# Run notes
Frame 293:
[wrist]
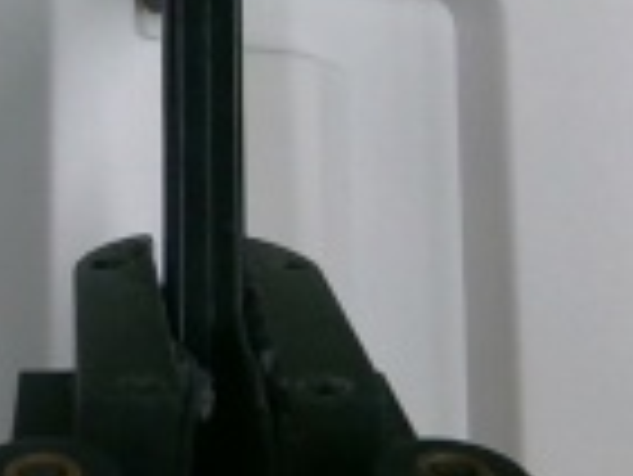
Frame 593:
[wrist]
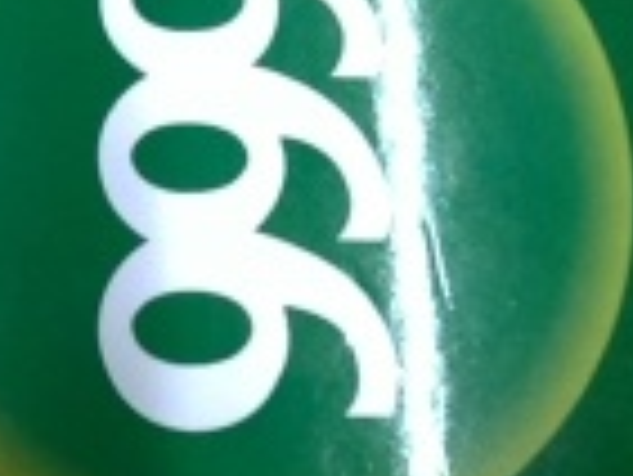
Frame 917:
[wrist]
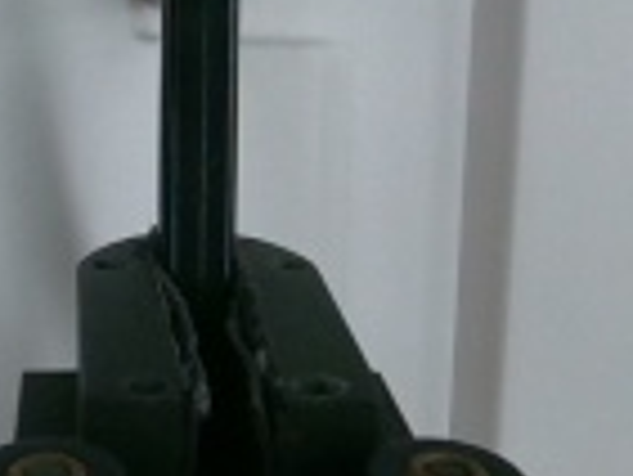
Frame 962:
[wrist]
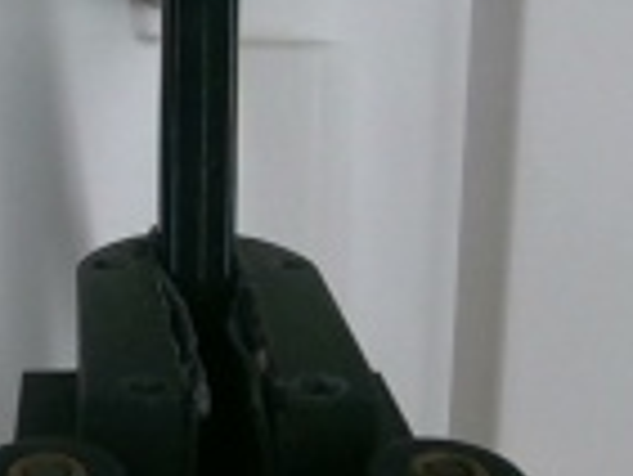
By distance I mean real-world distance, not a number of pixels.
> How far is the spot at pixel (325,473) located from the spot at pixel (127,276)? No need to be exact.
Approx. 3 centimeters
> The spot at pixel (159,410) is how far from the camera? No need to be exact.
Approx. 8 centimeters
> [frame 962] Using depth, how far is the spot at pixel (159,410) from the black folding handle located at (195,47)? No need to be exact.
Approx. 4 centimeters
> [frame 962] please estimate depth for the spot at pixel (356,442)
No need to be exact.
Approx. 8 centimeters
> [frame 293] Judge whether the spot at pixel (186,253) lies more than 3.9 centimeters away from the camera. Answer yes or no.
Yes
